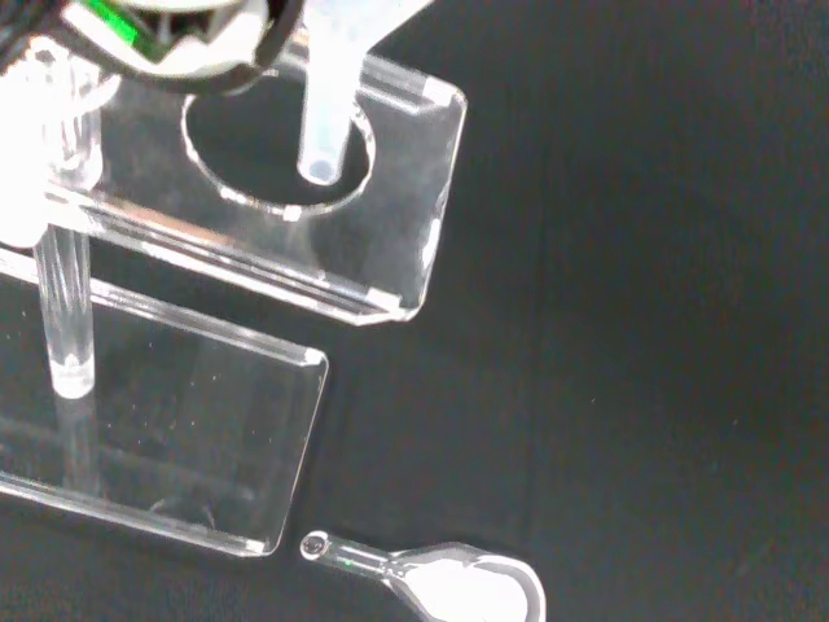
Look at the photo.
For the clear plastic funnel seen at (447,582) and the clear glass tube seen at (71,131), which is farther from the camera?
clear plastic funnel
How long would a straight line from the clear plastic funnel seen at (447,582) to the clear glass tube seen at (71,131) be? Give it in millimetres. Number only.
240
